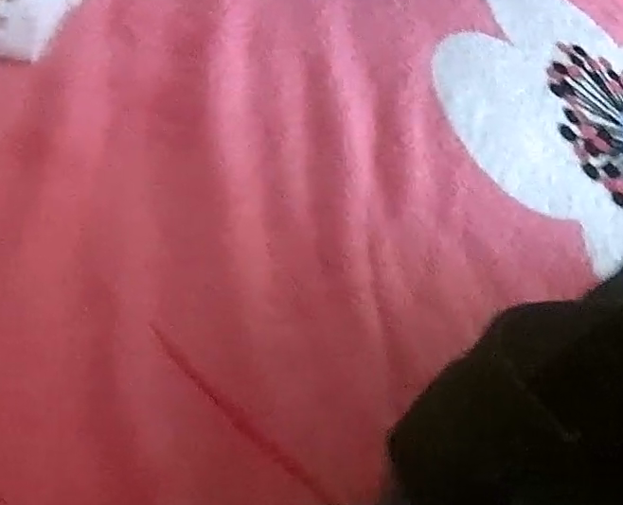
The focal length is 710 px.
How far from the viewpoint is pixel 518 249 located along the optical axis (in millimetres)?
255

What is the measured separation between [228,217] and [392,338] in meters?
0.065

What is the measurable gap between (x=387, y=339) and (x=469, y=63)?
0.553 feet

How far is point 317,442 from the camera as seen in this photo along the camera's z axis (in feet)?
0.619

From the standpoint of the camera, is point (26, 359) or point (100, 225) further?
point (100, 225)

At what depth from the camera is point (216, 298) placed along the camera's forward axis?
8.25 inches

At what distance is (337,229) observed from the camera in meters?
0.238

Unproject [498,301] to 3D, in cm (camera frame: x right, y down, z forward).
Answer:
(6.3, 1.6, 23.6)

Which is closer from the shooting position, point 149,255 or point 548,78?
point 149,255

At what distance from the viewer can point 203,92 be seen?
26.3 centimetres

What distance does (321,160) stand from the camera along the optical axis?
0.257 metres

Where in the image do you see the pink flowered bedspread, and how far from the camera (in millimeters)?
(123, 236), 215 millimeters

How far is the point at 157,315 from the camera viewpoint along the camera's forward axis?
0.661 ft

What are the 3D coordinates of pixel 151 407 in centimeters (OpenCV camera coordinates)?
(-4.3, 4.0, 18.4)

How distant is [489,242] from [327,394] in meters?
0.092

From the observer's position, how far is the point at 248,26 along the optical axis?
296 mm

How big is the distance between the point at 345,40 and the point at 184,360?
0.571 ft

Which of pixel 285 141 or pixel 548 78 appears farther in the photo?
pixel 548 78
